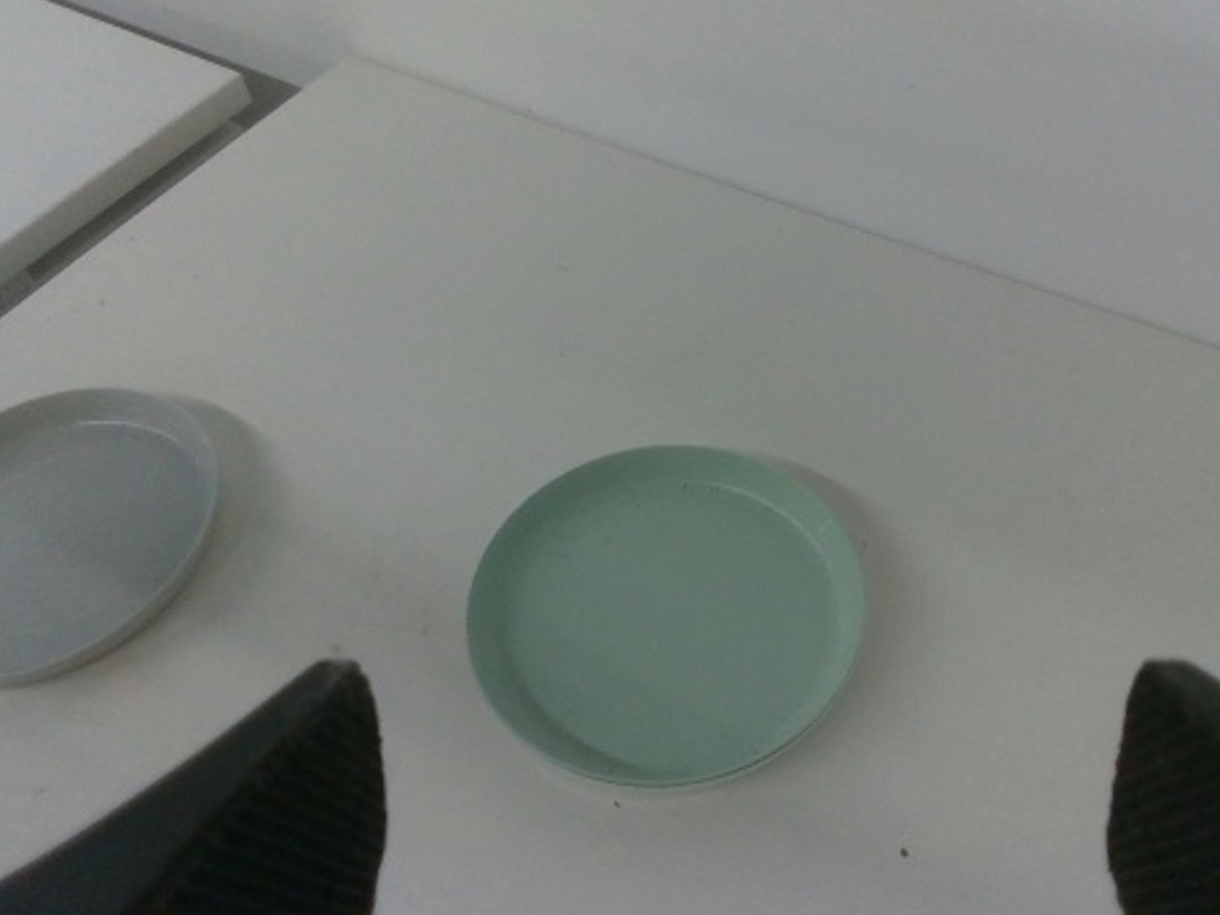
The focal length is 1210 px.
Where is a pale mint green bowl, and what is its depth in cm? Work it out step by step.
Pixel: (663, 615)
Endpoints: (467, 617), (864, 617)
Span in the image = 864 - 467 = 397 px
Physical span ~ 18.5 cm
Depth = focal length * physical span / span in the image = 1210 * 18.5 / 397 = 56.4 cm
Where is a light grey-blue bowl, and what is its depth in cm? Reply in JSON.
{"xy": [33, 532], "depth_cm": 64.4}
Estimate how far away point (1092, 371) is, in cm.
66.6
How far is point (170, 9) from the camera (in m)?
1.02
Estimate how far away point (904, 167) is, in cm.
69.7
